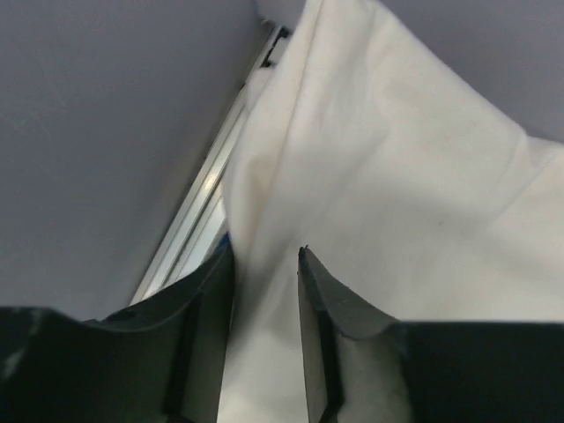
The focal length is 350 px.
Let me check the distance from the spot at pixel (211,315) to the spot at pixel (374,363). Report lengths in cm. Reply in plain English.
Around 5.2 cm.
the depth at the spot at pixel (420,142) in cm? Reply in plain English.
Depth: 23.8 cm.
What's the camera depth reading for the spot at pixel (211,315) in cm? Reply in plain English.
That's 7.6 cm.
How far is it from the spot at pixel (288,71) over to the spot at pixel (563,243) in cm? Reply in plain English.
Somewhere around 21.9 cm.
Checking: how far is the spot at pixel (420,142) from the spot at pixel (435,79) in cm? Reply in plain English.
They're about 4.1 cm apart.
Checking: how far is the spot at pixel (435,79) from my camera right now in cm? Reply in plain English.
It's roughly 22.4 cm from the lens.
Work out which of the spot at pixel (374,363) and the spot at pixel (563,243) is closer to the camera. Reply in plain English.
Should be the spot at pixel (374,363).
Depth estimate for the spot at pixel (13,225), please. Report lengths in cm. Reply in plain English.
The depth is 15.5 cm.
